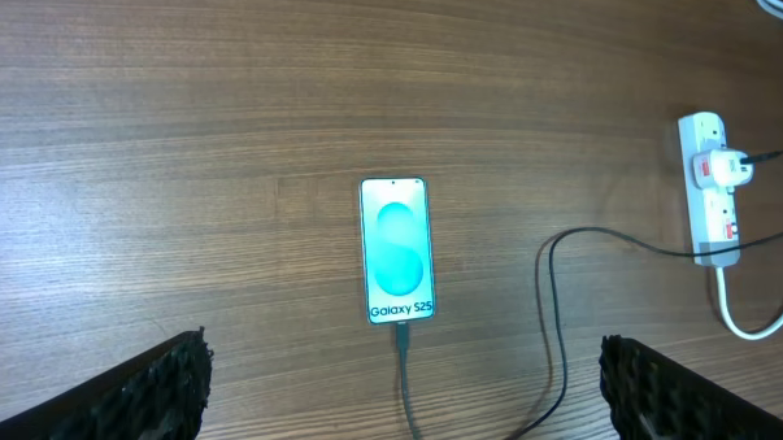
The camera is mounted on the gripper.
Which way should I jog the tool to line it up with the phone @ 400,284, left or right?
left

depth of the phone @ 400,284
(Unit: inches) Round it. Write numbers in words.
seventeen inches

